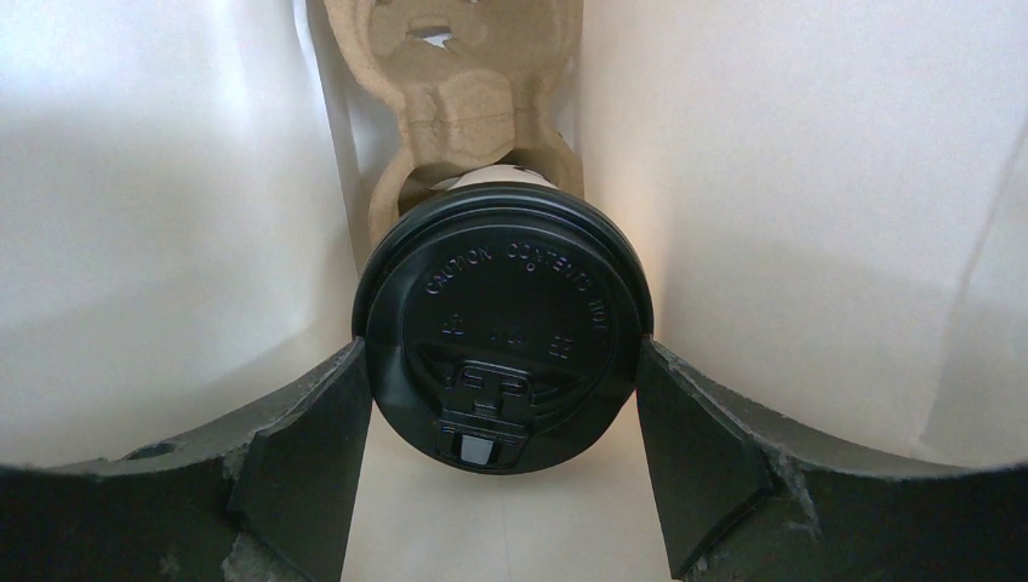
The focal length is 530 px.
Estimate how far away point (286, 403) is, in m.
0.10
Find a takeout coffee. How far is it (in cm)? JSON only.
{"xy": [502, 329], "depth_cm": 14.2}
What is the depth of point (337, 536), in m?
0.11
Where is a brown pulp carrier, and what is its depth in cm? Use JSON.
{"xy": [456, 96], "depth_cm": 19.8}
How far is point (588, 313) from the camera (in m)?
0.14
